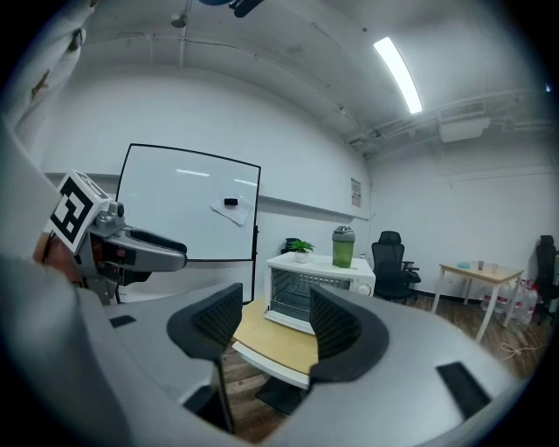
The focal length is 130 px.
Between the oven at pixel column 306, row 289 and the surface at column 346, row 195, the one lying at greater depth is the surface at column 346, row 195.
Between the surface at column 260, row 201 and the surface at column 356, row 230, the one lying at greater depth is the surface at column 356, row 230.
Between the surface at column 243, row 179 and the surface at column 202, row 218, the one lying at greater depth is the surface at column 243, row 179.
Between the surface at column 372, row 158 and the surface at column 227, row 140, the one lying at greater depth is the surface at column 372, row 158.
